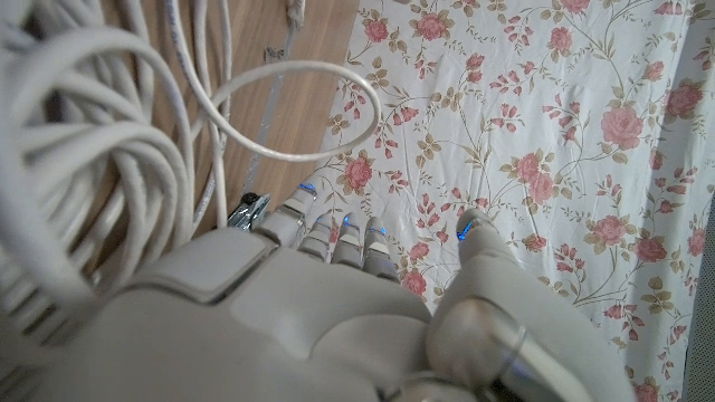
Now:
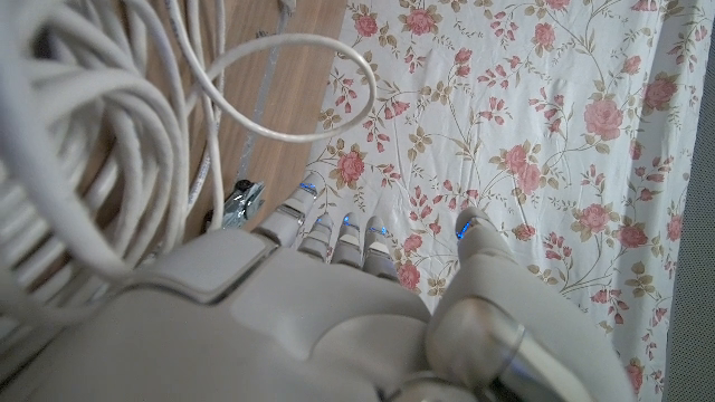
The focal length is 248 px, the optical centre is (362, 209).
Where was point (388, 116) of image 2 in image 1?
[396, 122]
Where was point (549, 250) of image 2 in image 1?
[560, 262]
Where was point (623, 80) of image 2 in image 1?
[644, 87]
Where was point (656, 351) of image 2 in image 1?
[673, 370]
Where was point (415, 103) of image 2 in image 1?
[424, 109]
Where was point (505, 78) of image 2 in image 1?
[518, 84]
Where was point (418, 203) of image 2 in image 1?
[425, 211]
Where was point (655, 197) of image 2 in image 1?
[676, 209]
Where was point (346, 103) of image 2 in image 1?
[355, 109]
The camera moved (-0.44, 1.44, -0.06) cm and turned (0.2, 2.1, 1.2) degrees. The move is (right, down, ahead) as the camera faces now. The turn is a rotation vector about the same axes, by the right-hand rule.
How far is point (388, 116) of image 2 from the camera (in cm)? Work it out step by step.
Match in image 1: (396, 122)
Lens distortion: small
Without the rotation = (396, 122) rotated by (-0.2, -2.1, -1.2) degrees = (385, 123)
Shift in y = 123 - 116 = 7 px, too small to triangulate
Depth ≈ 52.9 cm
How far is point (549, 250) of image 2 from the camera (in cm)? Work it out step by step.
Match in image 1: (560, 262)
Lens distortion: small
Without the rotation = (560, 262) rotated by (-0.2, -2.1, -1.2) degrees = (547, 257)
Shift in y = 257 - 250 = 7 px, too small to triangulate
Depth ≈ 53.6 cm
